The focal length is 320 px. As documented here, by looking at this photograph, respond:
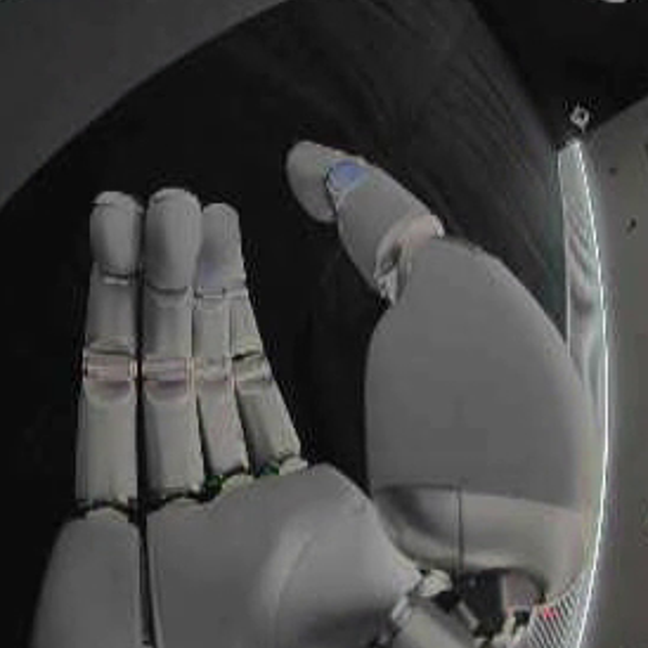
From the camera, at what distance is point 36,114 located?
0.15 metres

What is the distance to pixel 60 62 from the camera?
0.457 ft

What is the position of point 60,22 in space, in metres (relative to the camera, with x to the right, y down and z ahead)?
(-0.163, -0.145, 0.117)

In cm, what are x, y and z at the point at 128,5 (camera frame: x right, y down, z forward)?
(-14.4, -18.5, 15.9)

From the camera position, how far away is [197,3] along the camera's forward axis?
0.745 feet

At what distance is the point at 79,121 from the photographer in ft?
0.66

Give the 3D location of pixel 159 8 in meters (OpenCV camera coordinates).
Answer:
(-0.136, -0.208, 0.190)

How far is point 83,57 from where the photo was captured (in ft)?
0.52

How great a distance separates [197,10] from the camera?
23.7cm

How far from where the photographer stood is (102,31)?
156mm

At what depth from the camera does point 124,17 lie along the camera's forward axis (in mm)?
164

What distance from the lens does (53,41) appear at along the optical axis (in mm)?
122
